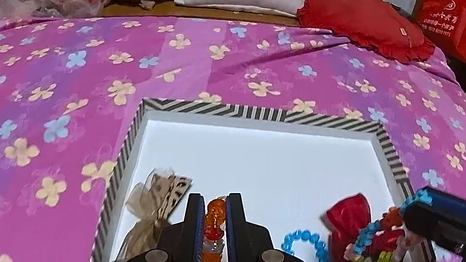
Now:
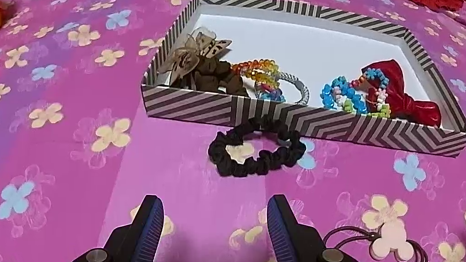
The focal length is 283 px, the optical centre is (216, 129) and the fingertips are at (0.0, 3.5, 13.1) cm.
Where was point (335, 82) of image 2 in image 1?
[297, 233]
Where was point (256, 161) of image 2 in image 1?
out of view
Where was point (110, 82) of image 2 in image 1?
[56, 233]
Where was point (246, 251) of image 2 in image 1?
out of view
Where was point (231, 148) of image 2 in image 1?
out of view
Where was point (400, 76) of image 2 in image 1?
[366, 215]
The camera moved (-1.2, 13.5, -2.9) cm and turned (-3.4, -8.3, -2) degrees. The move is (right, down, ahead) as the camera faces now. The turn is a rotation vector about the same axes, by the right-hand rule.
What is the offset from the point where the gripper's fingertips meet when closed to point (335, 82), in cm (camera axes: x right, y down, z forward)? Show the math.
Match in image 1: (297, 233)
Lens distortion: too large to triangulate
Depth by eye ≈ 26.8 cm
Right of the camera ≈ 12.1 cm
Down from the camera ≈ -4.9 cm
Offset = (right, down, depth) - fingertips = (12.1, -4.9, 26.8) - (0.0, 3.5, 13.1) = (12.1, -8.4, 13.7) cm
Is that point where the fingertips would close? no
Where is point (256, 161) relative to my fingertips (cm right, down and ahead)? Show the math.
Match in image 1: out of view, so can't triangulate
Depth by eye ≈ 21.1 cm
Right of the camera = (x - centre x) × depth / focal length = (256 - 216) × 21.1 / 283 = 3.0 cm
Down from the camera = (y - centre y) × depth / focal length = (161 - 129) × 21.1 / 283 = 2.4 cm
Offset = (right, down, depth) - fingertips = (3.0, 2.4, 21.1) - (0.0, 3.5, 13.1) = (3.0, -1.1, 8.0) cm
Is that point where the fingertips would close? no
